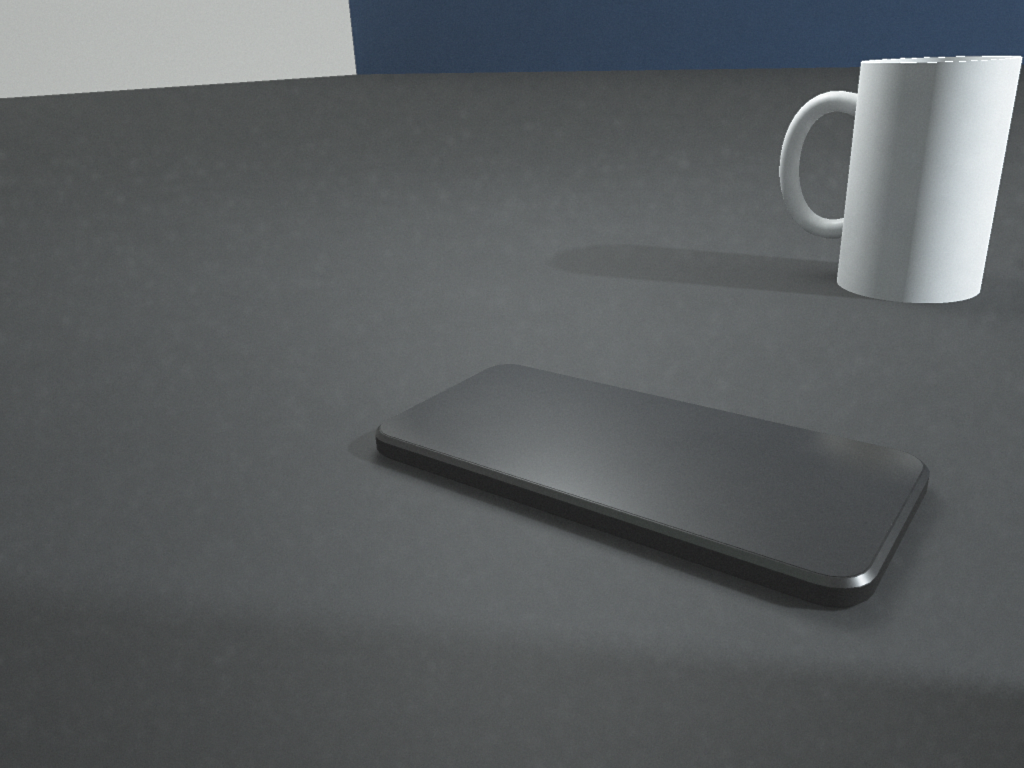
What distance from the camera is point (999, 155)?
14.67 inches

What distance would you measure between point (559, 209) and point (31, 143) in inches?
47.19

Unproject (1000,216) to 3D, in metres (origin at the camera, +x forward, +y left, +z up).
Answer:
(0.560, -0.333, 0.114)

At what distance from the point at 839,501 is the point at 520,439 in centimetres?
9.4

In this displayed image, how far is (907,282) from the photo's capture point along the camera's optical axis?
1.280 ft

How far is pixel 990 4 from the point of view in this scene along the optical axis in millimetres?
2532

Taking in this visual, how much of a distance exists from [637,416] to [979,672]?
12.4 cm

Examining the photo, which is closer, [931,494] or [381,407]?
[931,494]

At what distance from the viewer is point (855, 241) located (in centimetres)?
40.4

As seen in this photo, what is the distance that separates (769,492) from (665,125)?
111.6cm

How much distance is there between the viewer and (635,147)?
1004 mm

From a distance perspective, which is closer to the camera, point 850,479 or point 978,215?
point 850,479

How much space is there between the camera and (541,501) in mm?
229

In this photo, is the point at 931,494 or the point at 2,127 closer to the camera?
the point at 931,494

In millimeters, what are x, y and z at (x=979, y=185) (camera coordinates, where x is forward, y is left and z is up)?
(372, -212, 90)

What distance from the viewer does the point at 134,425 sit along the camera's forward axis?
0.30 metres

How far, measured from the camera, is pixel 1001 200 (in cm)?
61.0
